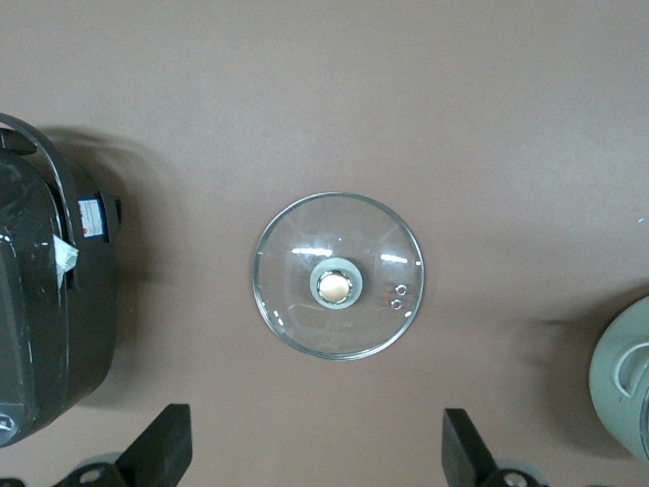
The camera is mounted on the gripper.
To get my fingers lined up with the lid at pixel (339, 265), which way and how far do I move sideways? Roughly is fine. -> Should be 3 millimetres right.
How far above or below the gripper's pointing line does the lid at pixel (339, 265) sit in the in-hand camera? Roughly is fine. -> Just 32 millimetres up.
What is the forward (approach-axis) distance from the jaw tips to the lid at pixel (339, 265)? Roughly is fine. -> About 405 millimetres.
